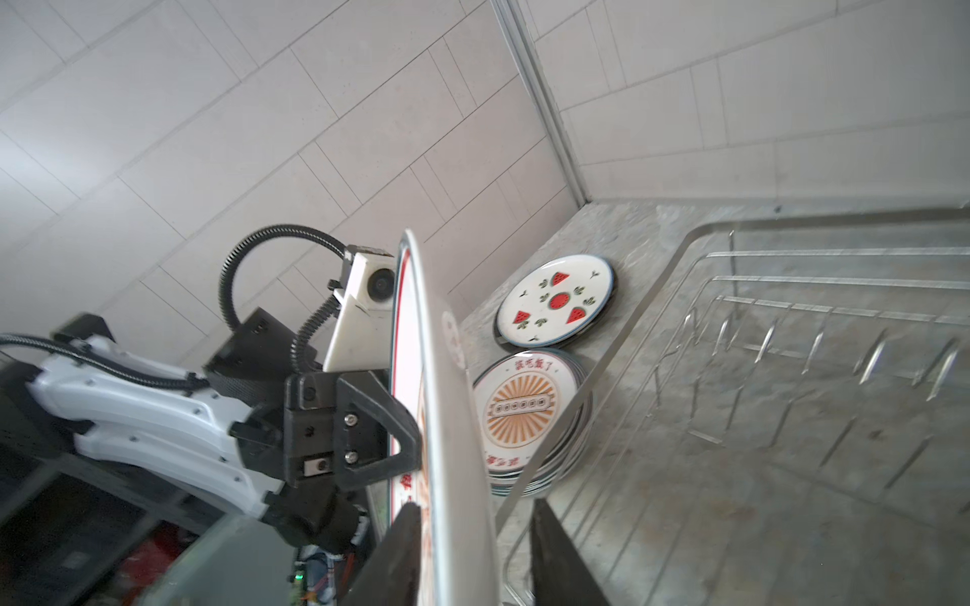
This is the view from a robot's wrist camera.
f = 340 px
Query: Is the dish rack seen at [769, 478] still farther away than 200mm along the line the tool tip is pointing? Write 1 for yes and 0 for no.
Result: 0
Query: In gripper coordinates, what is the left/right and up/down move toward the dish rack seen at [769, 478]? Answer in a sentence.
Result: To center the dish rack seen at [769, 478] on the tool axis, the gripper moves 259mm right and 149mm down.
